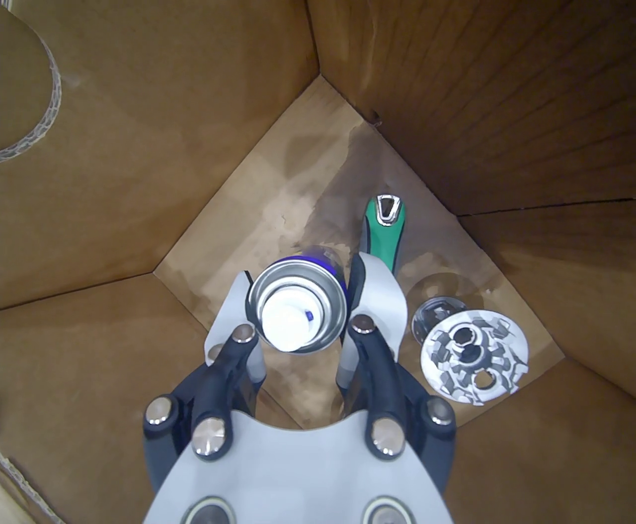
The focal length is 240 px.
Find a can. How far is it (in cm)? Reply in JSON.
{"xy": [296, 302], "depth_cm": 8.6}
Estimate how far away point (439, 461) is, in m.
0.056
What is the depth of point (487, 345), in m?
0.128
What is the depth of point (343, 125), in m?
0.171
